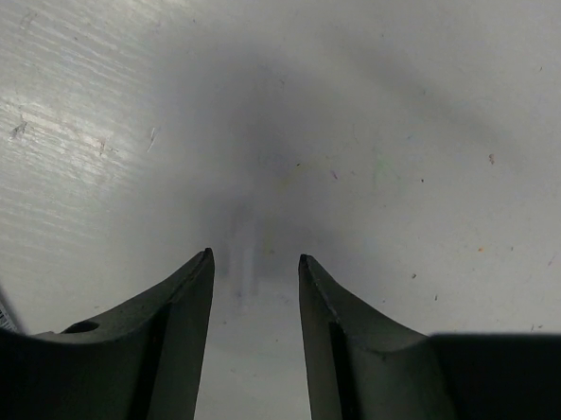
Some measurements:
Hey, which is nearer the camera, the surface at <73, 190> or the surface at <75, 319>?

The surface at <73, 190>.

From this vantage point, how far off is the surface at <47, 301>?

0.17 metres.

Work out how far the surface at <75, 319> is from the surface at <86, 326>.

0.12 metres.

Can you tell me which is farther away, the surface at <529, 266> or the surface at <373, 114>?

The surface at <529, 266>.

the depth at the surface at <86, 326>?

0.07 metres.

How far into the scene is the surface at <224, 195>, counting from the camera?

0.17 metres.

